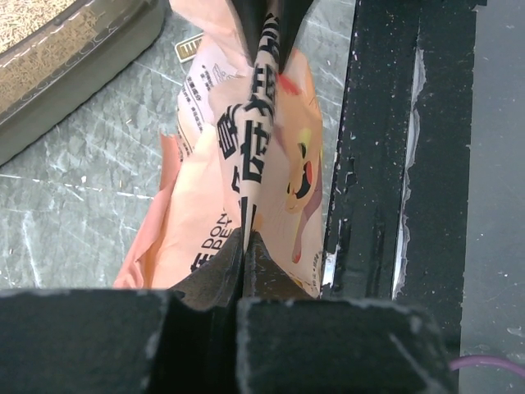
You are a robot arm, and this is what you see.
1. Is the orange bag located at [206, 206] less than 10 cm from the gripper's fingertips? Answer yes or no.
yes
